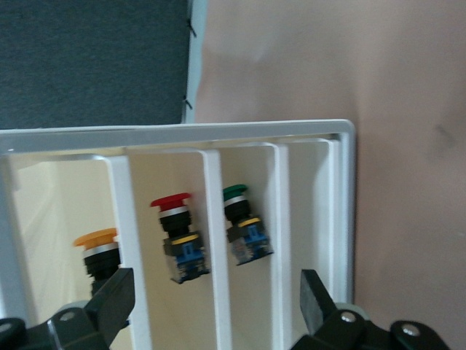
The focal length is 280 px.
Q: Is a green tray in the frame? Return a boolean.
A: false
Q: How much should the end effector move right or left, up or down, and forward or back to get to the red-capped button at x=176, y=233 in inches? Roughly is fine.
A: 2 inches to the left, then 0 inches up, then 4 inches forward
